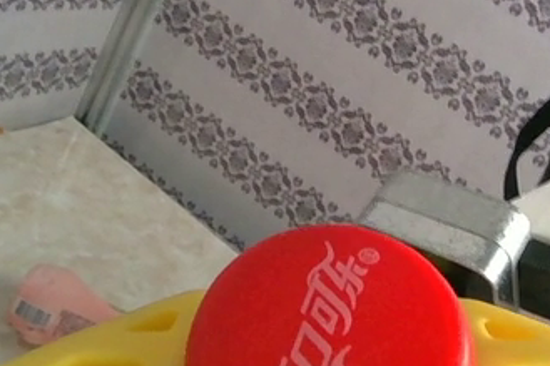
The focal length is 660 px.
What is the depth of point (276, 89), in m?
0.889
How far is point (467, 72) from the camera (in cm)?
78.9
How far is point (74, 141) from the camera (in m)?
0.901
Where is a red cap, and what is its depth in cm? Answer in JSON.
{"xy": [330, 355], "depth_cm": 6.8}
